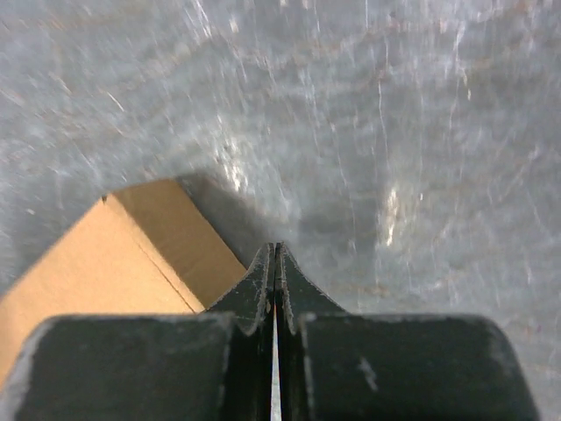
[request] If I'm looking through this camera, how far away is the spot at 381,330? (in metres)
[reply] 0.033 metres
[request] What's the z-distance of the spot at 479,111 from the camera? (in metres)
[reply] 0.148 metres
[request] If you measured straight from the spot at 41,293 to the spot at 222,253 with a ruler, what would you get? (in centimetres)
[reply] 8.3 centimetres
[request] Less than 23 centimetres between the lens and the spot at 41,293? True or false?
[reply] true
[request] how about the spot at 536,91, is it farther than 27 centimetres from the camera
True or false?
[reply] false
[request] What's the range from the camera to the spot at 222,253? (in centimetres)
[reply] 17.5 centimetres
